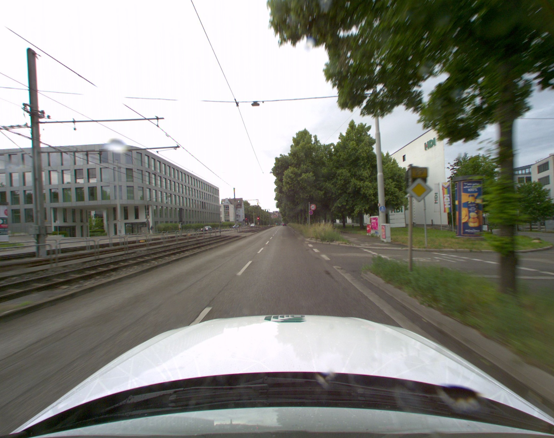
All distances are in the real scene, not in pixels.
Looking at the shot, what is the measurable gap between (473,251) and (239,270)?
483 inches

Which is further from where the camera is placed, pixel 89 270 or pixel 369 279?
pixel 89 270

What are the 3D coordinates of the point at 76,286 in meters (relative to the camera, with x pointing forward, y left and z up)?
(6.66, 5.32, -1.78)

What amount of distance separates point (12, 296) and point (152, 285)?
3158mm

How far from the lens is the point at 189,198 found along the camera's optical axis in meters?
77.1

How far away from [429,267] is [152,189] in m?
58.5

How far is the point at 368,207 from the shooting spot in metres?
30.3

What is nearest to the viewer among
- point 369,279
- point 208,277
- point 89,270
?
point 369,279

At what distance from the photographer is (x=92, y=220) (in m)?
72.7

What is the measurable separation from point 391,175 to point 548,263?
2295 centimetres

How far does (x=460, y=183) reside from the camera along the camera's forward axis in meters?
15.5

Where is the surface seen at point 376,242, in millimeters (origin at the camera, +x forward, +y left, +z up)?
(16468, -6681, -1567)

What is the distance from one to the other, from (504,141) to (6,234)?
37208 millimetres

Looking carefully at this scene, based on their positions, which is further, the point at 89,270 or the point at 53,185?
the point at 53,185

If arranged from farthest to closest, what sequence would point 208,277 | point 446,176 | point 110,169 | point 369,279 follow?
1. point 110,169
2. point 446,176
3. point 208,277
4. point 369,279

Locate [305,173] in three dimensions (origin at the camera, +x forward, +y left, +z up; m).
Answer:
(28.24, -3.31, 5.07)

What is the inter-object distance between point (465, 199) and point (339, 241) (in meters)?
8.13

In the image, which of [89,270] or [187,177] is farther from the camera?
[187,177]

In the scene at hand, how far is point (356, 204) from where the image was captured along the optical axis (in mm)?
28586

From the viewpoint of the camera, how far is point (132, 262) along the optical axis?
12359 mm

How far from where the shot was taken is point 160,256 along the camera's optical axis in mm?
12858

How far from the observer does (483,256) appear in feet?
34.5

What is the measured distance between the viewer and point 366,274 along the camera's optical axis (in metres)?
6.71
